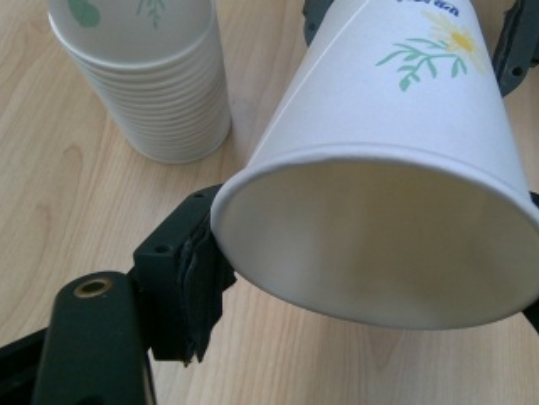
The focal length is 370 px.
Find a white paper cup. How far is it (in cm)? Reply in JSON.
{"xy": [381, 157], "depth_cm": 5.4}
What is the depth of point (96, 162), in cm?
23.9
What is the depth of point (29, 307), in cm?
20.5
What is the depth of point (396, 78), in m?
0.07
